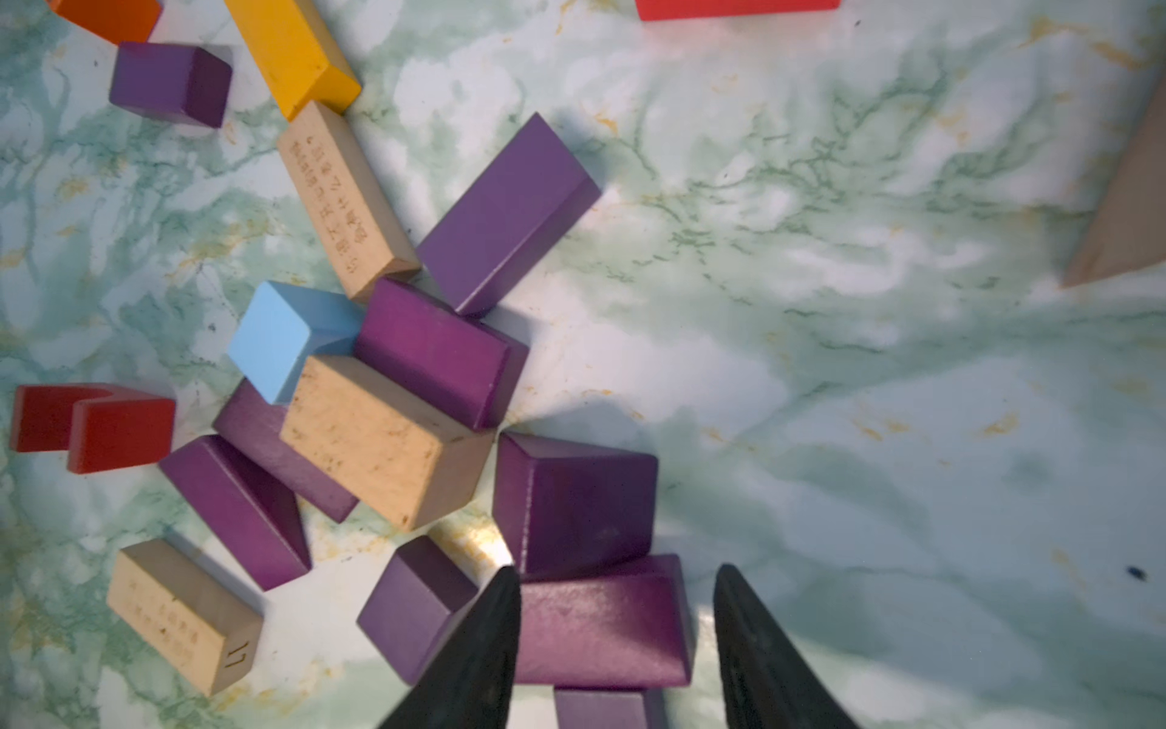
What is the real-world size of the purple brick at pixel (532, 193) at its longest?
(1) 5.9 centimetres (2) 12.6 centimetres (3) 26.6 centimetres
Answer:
(1)
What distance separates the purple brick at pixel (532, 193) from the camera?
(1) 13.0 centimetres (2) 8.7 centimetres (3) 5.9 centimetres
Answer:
(1)
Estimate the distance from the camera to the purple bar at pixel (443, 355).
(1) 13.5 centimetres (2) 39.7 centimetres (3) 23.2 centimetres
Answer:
(1)
